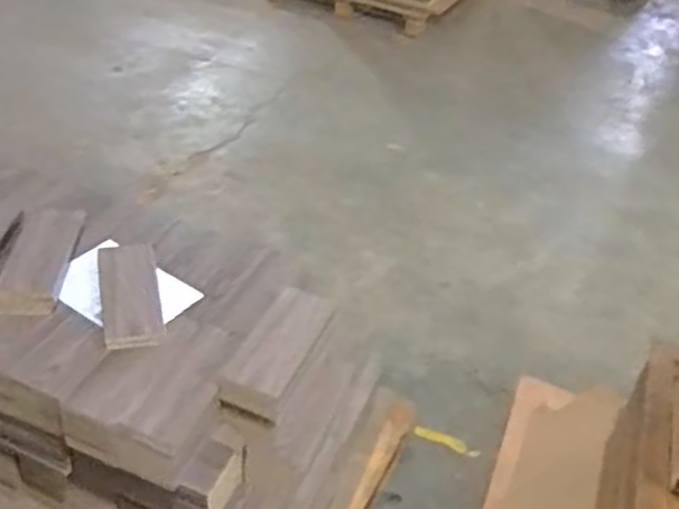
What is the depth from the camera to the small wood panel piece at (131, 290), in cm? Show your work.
Opposite edges: (123, 245), (137, 347)
Physical size parallel to the image plane ≈ 21.8 cm
Size in the image = sqrt((137 - 123)^2 + (347 - 245)^2) = 103 px
Focal length ≈ 760 px
Depth = focal length * physical size / size in the image = 760 * 21.8 / 103 = 160.9 cm
